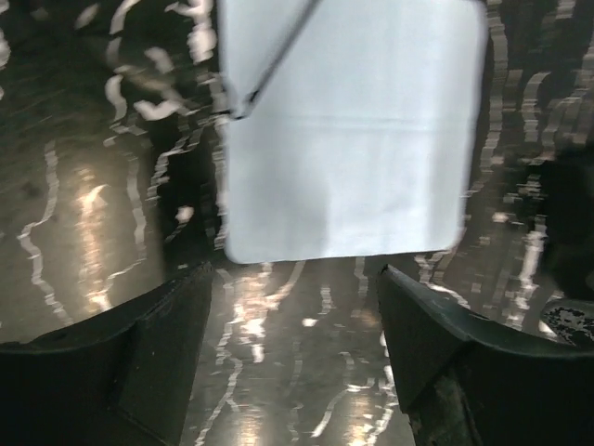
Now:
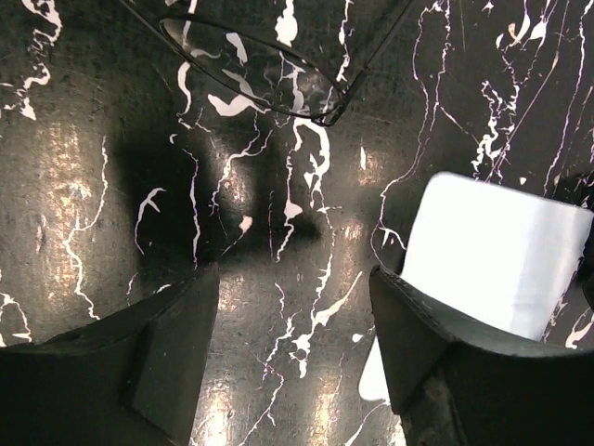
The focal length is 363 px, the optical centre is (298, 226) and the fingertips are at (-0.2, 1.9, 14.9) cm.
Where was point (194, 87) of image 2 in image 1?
[127, 96]
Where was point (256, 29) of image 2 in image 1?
[172, 44]
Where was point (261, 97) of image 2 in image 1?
[184, 101]
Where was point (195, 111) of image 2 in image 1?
[130, 116]
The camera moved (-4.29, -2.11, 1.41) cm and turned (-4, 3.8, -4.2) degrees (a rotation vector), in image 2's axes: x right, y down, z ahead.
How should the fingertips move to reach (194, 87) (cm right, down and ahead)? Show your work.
In image 1: (127, 96)
Lens distortion: small
Without the rotation = (127, 96) rotated by (4, -3.8, 4.2) degrees = (103, 47)
Disparity in x = 103 − 194 = -91 px
Pixels from centre = 103 − 298 = -195 px
Depth = (focal length × move right − pixels from centre × move ahead) ÷ disparity = (363 × (-4.29) − (-195) × 1.41) ÷ (-91) = (-1557.27 − (-274.95)) ÷ (-91) = -1282.32 ÷ (-91) = 14.1 cm
Right of the camera = (x − centre x) × depth ÷ focal length = (194 − 298) × 14.1 ÷ 363 = -4.0 cm
Down from the camera = (y − centre y) × depth ÷ focal length = (87 − 226) × 14.1 ÷ 363 = -5.4 cm
Offset = (right, down, depth) − fingertips = (-4.0, -5.4, 14.1) − (-0.2, 1.9, 14.9) = (-3.8, -7.3, -0.8) cm
Between the fingers? no
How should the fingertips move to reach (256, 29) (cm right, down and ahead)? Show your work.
In image 1: (172, 44)
Lens distortion: small
Without the rotation = (172, 44) rotated by (4, -3.8, 4.2) degrees = (154, -4)
Disparity in x = 154 − 256 = -102 px
Pixels from centre = 154 − 298 = -144 px
Depth = (focal length × move right − pixels from centre × move ahead) ÷ disparity = (363 × (-4.29) − (-144) × 1.41) ÷ (-102) = (-1557.27 − (-203.04)) ÷ (-102) = -1354.23 ÷ (-102) = 13.3 cm
Right of the camera = (x − centre x) × depth ÷ focal length = (256 − 298) × 13.3 ÷ 363 = -1.5 cm
Down from the camera = (y − centre y) × depth ÷ focal length = (29 − 226) × 13.3 ÷ 363 = -7.2 cm
Offset = (right, down, depth) − fingertips = (-1.5, -7.2, 13.3) − (-0.2, 1.9, 14.9) = (-1.3, -9.1, -1.6) cm
Between the fingers? no
